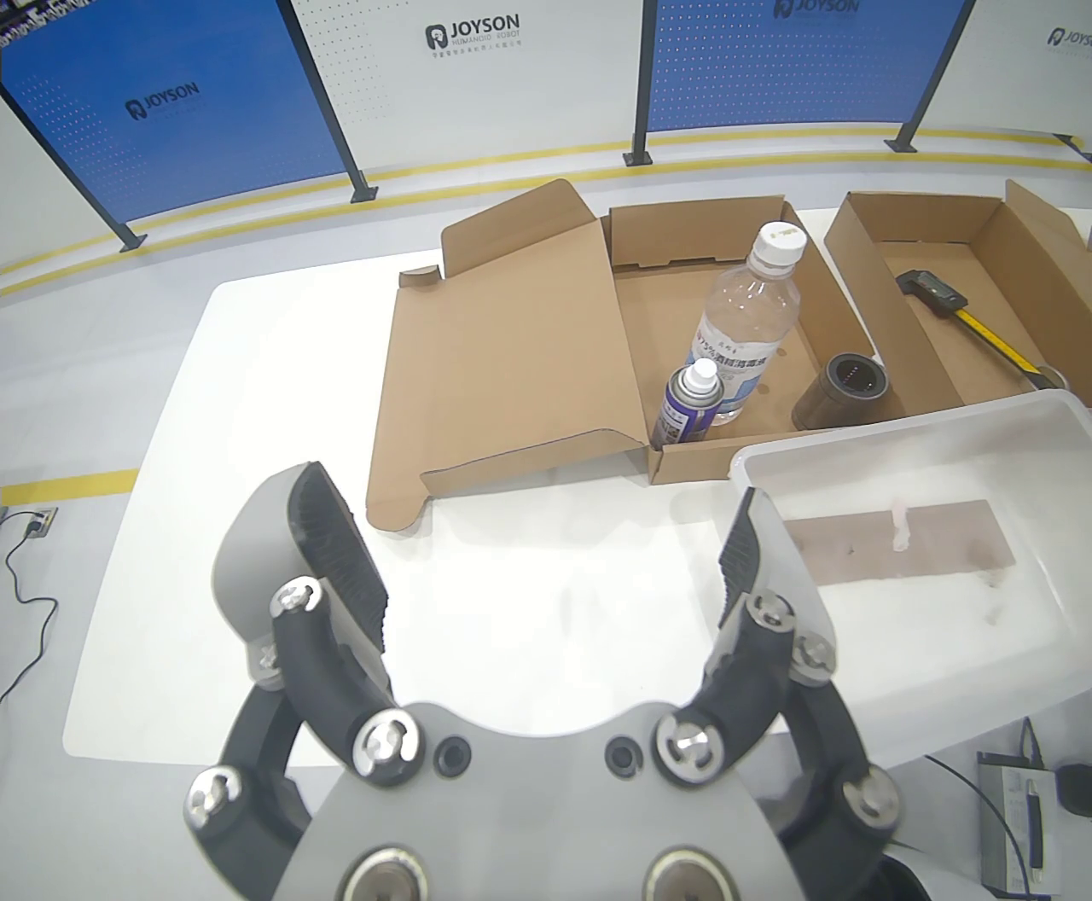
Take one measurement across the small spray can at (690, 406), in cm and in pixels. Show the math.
True size ~ 4.1 cm
Opposite edges: (664, 399), (715, 414)
Size in pixels = sqrt((715 - 664)**2 + (414 - 399)**2) = 53 px
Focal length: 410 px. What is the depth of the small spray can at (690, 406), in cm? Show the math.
Depth = focal length * true size / size in pixels = 410 * 4.1 / 53 = 31.7 cm
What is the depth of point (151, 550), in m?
0.401
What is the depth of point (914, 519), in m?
0.345
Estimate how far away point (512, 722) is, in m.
0.308
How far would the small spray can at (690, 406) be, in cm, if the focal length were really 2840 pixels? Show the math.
Depth = focal length * true size / size in pixels = 2840 * 4.1 / 53 = 219.7 cm
